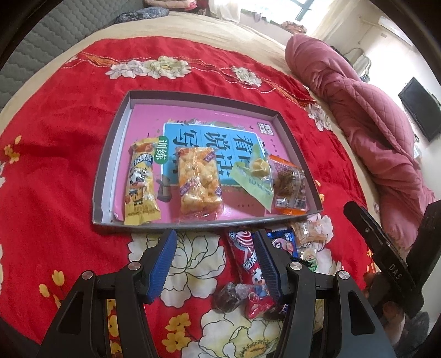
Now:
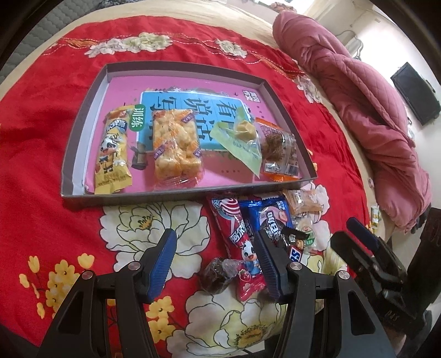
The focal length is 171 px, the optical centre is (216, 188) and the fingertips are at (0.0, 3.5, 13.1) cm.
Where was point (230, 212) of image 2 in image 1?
[244, 243]
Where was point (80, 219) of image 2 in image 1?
[108, 243]
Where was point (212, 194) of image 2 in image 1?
[229, 228]
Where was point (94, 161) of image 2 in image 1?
[122, 191]
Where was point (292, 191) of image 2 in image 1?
[299, 223]
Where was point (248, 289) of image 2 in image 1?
[255, 309]
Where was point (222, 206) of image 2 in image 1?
[237, 238]
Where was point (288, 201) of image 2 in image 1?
[295, 232]
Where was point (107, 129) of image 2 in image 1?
[135, 163]
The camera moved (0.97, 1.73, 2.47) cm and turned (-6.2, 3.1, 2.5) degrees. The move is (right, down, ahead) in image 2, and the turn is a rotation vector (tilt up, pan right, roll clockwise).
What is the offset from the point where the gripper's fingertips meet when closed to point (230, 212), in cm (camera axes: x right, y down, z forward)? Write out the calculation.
Same point in image 1: (244, 243)
Lens distortion: too large to triangulate
Estimated depth: about 16.2 cm
Right of the camera = (x - centre x) * depth / focal length = (230 - 216) * 16.2 / 171 = 1.3 cm
Down from the camera = (y - centre y) * depth / focal length = (212 - 188) * 16.2 / 171 = 2.3 cm
From the fingertips = (right, down, depth) - fingertips = (1.3, 2.3, 16.2) - (0.0, 3.5, 13.1) = (1.3, -1.2, 3.1) cm
Between the fingers? no
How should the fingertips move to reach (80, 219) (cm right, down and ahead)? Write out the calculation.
Same point in image 1: (108, 243)
Lens distortion: too large to triangulate
Estimated depth: about 11.8 cm
Right of the camera: about -12.7 cm
Down from the camera: about 2.8 cm
From the fingertips = (right, down, depth) - fingertips = (-12.7, 2.8, 11.8) - (0.0, 3.5, 13.1) = (-12.7, -0.7, -1.3) cm
Between the fingers? no
